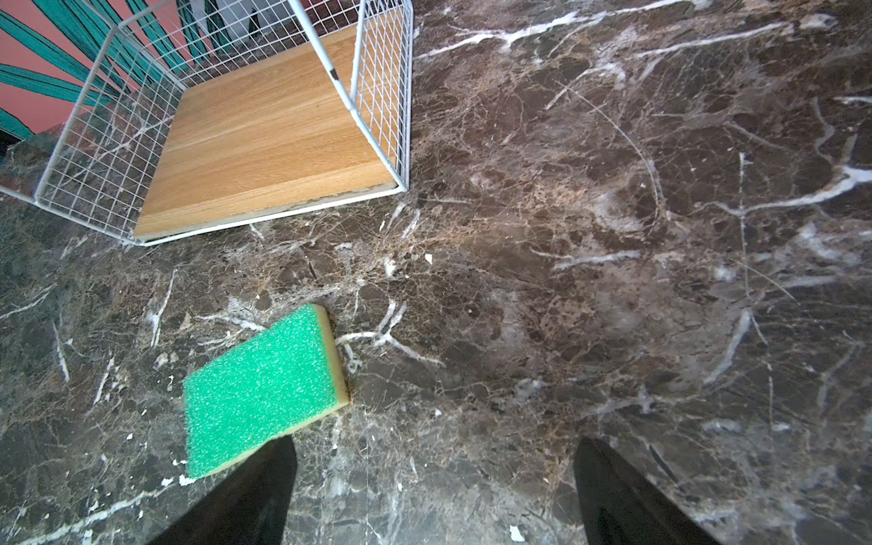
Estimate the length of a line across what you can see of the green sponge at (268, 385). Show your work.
Physical size ≈ 11.9 cm
Opposite edges: (187, 428), (336, 350)
Size in pixels = sqrt((336 - 187)^2 + (428 - 350)^2) = 168 px
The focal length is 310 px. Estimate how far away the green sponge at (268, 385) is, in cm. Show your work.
Distance = focal length * physical size / size in pixels = 310 * 11.9 / 168 = 22.0 cm
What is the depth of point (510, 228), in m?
0.210
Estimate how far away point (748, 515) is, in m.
0.136
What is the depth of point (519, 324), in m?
0.189
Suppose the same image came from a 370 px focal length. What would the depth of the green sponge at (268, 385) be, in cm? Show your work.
Distance = focal length * physical size / size in pixels = 370 * 11.9 / 168 = 26.2 cm
